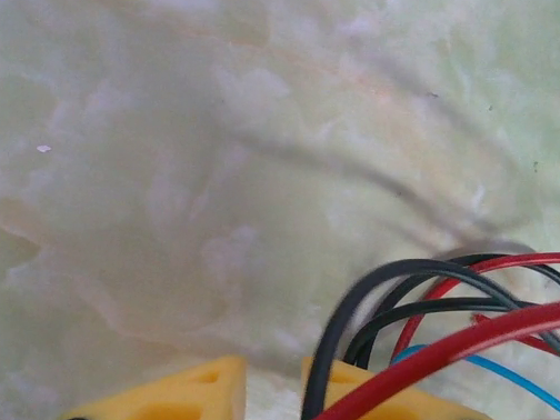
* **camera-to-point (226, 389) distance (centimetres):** 7.4
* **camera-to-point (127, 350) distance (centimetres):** 9.6
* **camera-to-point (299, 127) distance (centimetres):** 11.1
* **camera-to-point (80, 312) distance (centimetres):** 9.1
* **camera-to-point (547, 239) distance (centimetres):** 15.5
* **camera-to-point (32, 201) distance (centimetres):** 8.6
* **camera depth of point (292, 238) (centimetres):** 11.2
